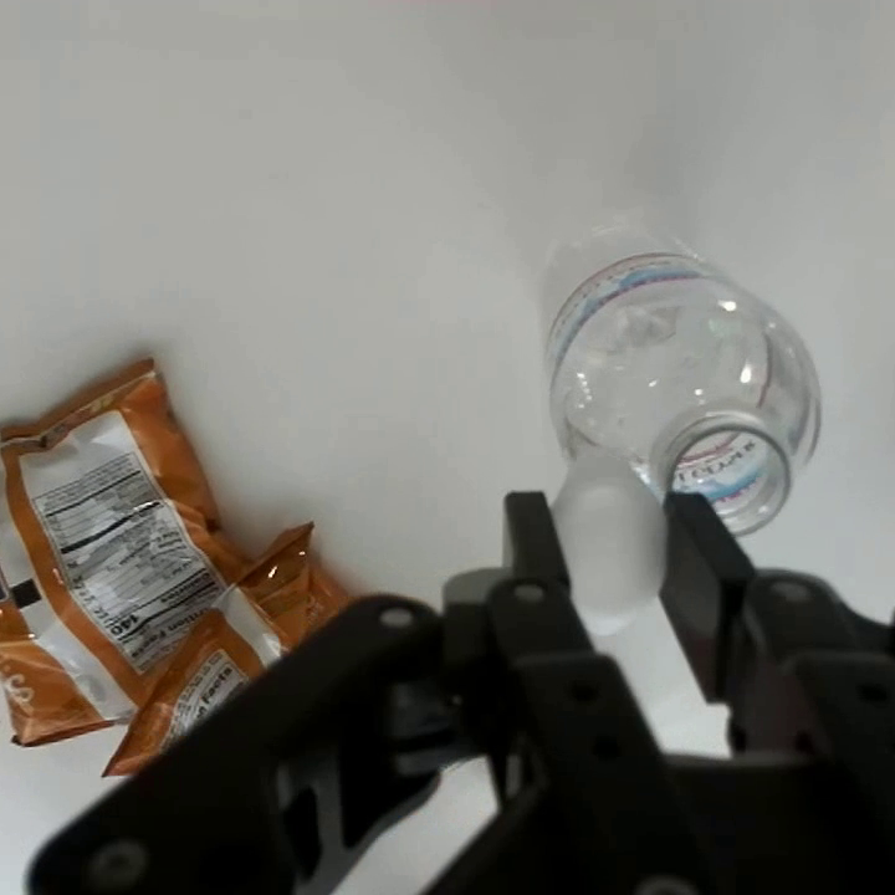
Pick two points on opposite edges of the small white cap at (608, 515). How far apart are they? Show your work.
Real size ≈ 3.3 cm
Edges: (592, 447), (634, 618)
Size in pixels = sqrt((634 - 592)^2 + (618 - 447)^2) = 176 px
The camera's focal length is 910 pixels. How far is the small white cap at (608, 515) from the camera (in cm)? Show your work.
Distance = focal length * real size / size in pixels = 910 * 3.3 / 176 = 17.1 cm
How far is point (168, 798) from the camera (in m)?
0.09
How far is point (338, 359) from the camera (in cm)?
36.7
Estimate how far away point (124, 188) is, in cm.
35.0
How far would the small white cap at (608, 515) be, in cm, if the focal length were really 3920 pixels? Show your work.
Distance = focal length * real size / size in pixels = 3920 * 3.3 / 176 = 73.5 cm
